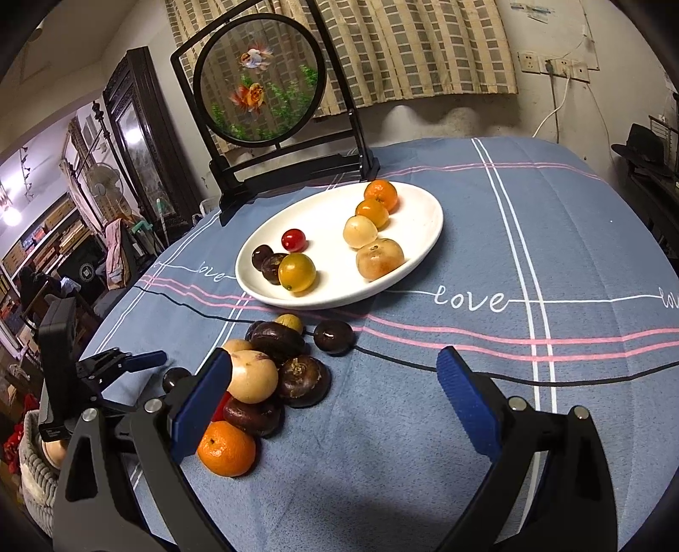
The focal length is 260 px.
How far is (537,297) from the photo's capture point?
168 millimetres

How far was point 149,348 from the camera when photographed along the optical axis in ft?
0.94

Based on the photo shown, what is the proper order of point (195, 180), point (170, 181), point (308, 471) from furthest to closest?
point (195, 180) > point (170, 181) > point (308, 471)

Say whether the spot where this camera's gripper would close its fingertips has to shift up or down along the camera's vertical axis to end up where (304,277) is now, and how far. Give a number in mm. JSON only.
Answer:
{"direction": "up", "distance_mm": 36}

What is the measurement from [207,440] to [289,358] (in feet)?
0.30

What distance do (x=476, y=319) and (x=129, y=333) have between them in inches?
19.22

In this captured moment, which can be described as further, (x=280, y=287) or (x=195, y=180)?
(x=195, y=180)

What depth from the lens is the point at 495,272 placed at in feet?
0.68

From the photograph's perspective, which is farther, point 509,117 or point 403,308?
point 509,117

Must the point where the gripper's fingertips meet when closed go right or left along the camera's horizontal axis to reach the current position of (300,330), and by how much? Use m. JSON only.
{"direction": "left", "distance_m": 0.033}

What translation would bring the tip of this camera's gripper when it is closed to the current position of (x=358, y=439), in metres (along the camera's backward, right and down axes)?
(-0.016, 0.013, 0.069)

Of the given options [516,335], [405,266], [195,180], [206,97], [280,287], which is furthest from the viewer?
[195,180]

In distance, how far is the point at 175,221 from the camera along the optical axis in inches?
57.92

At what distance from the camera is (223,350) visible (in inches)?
3.98

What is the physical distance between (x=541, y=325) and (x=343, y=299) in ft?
0.53

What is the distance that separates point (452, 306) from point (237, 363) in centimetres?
17.2

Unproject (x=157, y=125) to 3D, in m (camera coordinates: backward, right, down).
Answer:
(-1.096, -1.084, -0.917)

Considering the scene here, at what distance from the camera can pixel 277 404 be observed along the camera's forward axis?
174mm

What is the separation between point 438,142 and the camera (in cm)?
49.3

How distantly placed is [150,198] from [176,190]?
0.36 metres

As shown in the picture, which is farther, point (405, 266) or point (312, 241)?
point (312, 241)

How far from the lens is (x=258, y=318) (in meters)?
0.27

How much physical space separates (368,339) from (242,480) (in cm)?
15.2

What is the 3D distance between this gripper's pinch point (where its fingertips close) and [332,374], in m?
0.07

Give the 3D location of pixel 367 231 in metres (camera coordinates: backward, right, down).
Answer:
(-0.276, 0.033, -0.049)

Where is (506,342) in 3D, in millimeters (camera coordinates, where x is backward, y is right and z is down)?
(-158, 125, 47)

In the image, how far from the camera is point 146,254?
194.9 cm
